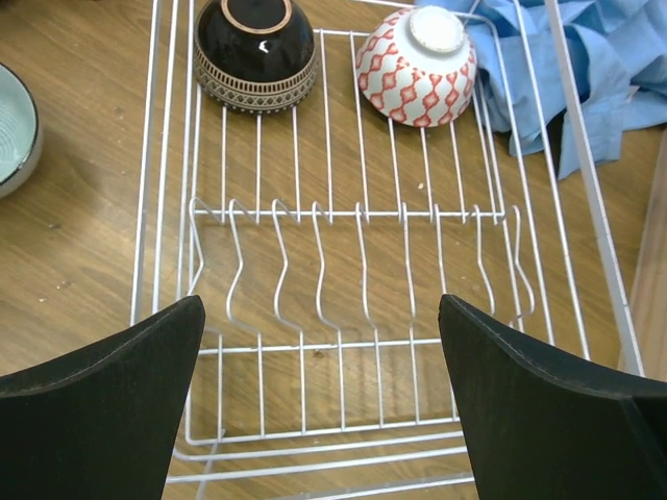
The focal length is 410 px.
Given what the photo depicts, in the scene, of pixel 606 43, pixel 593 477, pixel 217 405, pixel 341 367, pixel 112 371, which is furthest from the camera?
pixel 606 43

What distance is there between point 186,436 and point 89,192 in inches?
8.16

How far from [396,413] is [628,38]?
43.1 cm

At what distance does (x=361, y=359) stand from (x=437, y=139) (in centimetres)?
23.0

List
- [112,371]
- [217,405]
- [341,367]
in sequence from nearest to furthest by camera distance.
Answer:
1. [112,371]
2. [217,405]
3. [341,367]

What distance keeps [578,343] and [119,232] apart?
0.421 metres

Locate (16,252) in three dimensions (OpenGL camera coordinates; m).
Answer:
(-0.243, 0.000, -0.307)

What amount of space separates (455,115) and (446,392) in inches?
9.84

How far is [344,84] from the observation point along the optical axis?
40.5 centimetres

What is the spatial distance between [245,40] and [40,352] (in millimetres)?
276

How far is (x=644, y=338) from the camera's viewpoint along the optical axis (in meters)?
0.376

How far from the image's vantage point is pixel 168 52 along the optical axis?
0.374 m

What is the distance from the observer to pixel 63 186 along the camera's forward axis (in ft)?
1.068

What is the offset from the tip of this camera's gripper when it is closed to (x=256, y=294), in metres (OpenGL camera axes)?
(-0.059, -0.015, -0.187)

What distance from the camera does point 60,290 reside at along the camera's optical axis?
1.005 ft

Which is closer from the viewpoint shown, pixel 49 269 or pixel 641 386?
pixel 641 386

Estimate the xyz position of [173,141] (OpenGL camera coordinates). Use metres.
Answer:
(-0.142, 0.097, -0.354)

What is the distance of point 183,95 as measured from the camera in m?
0.367

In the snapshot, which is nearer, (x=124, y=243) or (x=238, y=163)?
(x=124, y=243)

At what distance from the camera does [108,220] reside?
0.326m

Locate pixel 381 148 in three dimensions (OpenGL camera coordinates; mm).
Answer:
(44, 100, -395)

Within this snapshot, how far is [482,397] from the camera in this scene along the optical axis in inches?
4.14

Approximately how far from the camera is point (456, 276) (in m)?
0.376

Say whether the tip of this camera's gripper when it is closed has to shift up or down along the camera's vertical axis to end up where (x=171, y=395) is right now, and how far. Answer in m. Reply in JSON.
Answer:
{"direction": "down", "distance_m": 0.023}

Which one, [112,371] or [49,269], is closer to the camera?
[112,371]

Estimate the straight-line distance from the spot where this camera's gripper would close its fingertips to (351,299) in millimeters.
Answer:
204

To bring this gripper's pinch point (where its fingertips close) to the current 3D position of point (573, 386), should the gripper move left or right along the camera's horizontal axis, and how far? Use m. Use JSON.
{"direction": "right", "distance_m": 0.045}
